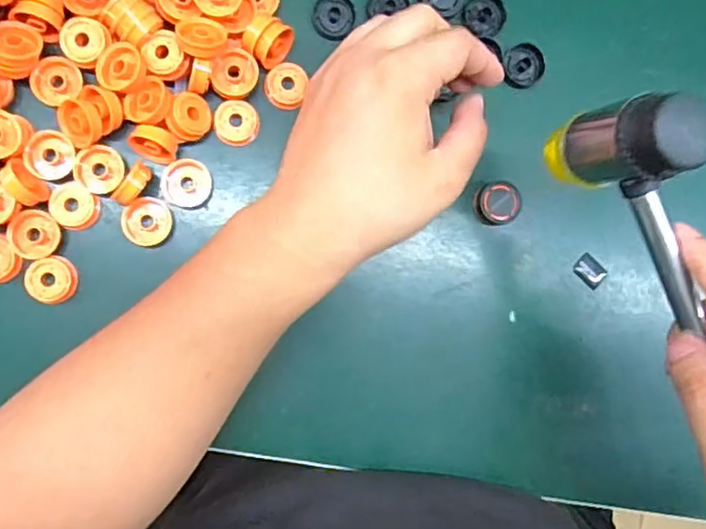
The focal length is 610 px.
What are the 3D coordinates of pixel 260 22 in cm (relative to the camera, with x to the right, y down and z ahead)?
(-5.0, -13.1, 33.1)

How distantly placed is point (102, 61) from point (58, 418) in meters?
0.180

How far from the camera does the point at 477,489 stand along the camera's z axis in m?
0.367

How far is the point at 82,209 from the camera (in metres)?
0.331

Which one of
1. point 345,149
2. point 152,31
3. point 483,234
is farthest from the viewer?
point 483,234

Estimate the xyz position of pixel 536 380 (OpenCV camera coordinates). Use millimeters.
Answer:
(113, 71, 377)

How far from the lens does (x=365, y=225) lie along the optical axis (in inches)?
10.45

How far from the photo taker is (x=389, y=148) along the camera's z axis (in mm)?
257

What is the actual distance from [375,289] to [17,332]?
19.9 centimetres

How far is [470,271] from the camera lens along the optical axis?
1.214 ft

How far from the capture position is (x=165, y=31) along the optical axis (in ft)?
1.070

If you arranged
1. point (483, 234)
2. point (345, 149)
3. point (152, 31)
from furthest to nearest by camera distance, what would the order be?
point (483, 234)
point (152, 31)
point (345, 149)

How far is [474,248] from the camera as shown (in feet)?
1.214

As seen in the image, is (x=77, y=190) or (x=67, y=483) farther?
(x=77, y=190)

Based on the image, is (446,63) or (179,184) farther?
(179,184)

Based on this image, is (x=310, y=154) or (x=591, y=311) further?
(x=591, y=311)

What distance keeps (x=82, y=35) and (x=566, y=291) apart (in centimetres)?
31.0

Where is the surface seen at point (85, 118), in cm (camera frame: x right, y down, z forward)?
(-14.0, -7.6, 32.2)

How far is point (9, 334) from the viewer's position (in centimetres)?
33.2

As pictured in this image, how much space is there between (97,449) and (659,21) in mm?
406

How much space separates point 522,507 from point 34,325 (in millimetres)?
293

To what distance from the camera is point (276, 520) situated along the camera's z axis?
319mm
